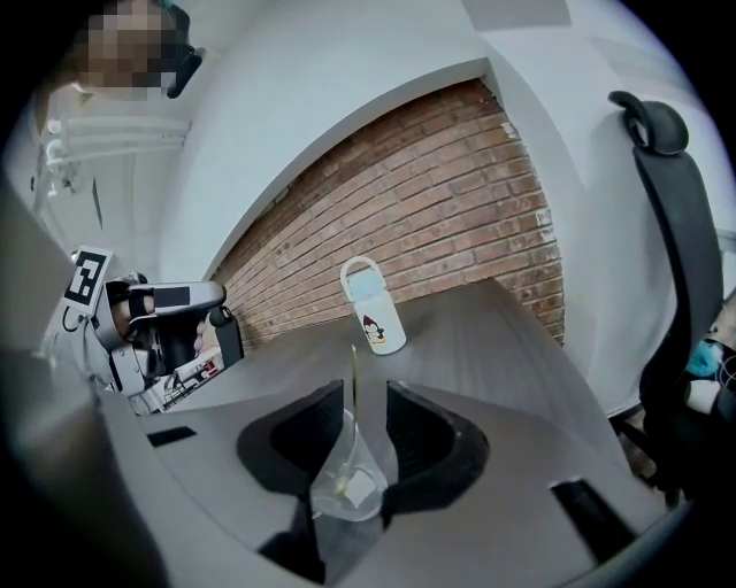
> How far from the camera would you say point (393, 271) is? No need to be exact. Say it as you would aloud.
sixty-five centimetres
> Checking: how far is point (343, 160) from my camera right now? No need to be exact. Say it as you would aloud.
fifty-seven centimetres
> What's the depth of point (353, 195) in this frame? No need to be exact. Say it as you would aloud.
sixty-one centimetres
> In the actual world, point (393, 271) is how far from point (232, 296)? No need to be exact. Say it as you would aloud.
one hundred thirty-five centimetres
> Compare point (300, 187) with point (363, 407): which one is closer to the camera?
point (363, 407)
